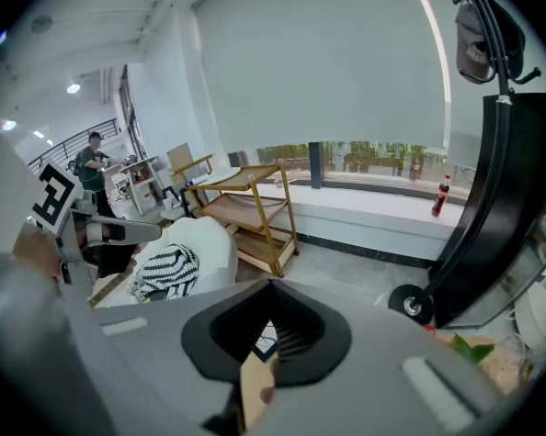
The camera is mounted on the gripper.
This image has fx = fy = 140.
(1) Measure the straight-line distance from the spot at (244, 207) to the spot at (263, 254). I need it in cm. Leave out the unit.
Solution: 38.0
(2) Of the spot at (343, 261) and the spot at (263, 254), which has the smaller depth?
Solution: spot at (343, 261)
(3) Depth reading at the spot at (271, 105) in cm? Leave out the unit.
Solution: 76.5
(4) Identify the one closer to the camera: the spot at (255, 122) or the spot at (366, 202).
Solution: spot at (366, 202)
